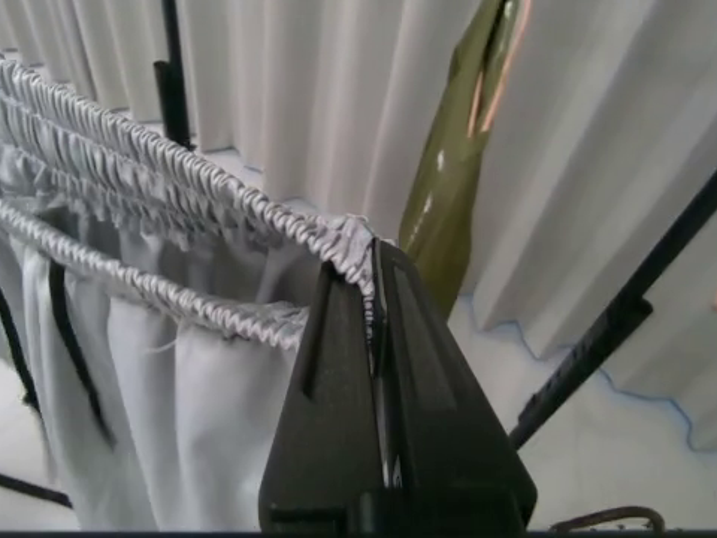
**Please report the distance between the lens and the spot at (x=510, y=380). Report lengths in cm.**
~130.5 cm

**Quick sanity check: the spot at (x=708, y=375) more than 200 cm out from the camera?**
no

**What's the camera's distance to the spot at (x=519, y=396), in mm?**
~1273 mm

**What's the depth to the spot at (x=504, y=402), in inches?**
~49.4 in

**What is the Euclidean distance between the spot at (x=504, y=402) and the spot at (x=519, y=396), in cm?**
~4.7 cm

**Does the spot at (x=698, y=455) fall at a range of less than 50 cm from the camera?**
no

